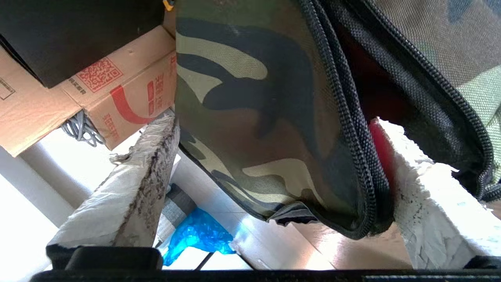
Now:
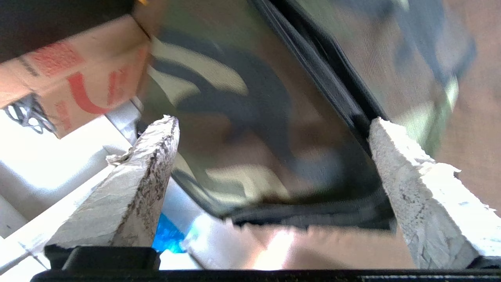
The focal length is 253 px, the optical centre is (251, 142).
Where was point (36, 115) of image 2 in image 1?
[88, 130]
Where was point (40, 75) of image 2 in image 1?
[88, 92]
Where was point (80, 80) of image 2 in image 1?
[122, 93]
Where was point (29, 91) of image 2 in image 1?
[80, 108]
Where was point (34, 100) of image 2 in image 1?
[85, 116]
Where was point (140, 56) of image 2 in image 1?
[173, 63]
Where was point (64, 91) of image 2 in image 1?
[109, 105]
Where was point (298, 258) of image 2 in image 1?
[350, 256]
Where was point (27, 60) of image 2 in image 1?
[76, 80]
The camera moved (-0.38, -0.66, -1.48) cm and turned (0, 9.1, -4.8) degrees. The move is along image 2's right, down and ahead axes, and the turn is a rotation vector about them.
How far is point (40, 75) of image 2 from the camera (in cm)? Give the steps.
In image 1: (88, 92)
Lens distortion: small
With the camera's turn undone = (88, 92) rotated by (0, -9.1, 4.8) degrees = (30, 69)
Disparity in x = 30 - 40 = -10 px
Pixels from centre = 30 - 251 = -221 px
Depth = (focal length * move right - pixels from centre * move ahead) / disparity = (253 * (-0.38) - (-221) * (-1.48)) / (-10) = (-96.14 - 327.08) / (-10) = -423.22 / (-10) = 42.3 cm
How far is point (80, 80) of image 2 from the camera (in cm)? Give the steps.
In image 1: (122, 93)
Lens distortion: small
With the camera's turn undone = (122, 93) rotated by (0, -9.1, 4.8) degrees = (72, 75)
Disparity in x = 72 - 80 = -8 px, too small to triangulate
Depth by eye ~ 45.3 cm
